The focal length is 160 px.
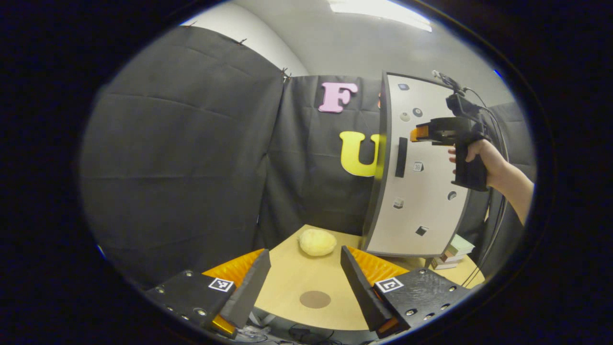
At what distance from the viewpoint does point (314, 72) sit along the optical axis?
2.296m

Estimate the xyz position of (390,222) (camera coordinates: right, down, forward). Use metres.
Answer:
(0.319, 0.201, 0.485)

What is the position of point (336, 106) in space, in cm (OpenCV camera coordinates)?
(24.2, -59.6, 105.2)

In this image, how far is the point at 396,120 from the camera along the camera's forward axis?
0.455 metres

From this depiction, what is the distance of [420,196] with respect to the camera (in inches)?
17.53

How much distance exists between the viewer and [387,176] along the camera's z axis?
0.488m

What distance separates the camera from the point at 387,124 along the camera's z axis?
47.4 centimetres

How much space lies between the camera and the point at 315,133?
3.529 feet

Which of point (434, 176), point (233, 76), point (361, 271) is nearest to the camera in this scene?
point (361, 271)

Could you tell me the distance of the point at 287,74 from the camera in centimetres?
124.3

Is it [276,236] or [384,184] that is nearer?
[384,184]

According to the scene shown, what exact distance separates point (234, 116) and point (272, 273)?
0.973 metres

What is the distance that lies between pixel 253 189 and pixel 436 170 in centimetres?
105.8

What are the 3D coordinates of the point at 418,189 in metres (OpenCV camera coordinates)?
(0.416, 0.061, 0.447)

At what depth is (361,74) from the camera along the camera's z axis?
2.039m

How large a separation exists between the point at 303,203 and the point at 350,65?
258.5cm

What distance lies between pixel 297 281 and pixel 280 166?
0.870 m

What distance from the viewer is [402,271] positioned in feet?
0.260

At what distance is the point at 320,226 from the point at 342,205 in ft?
0.807

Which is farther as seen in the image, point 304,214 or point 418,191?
point 304,214

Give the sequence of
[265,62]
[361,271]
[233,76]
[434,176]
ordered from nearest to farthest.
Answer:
[361,271] < [434,176] < [233,76] < [265,62]

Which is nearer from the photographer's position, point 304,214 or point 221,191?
point 221,191

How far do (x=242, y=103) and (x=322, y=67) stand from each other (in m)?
2.237
